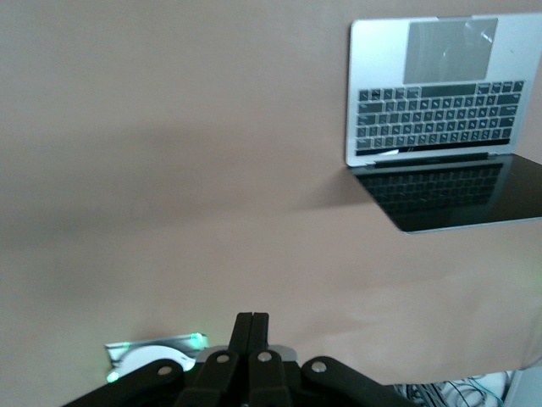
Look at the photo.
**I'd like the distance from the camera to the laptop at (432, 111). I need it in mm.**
approximately 519 mm

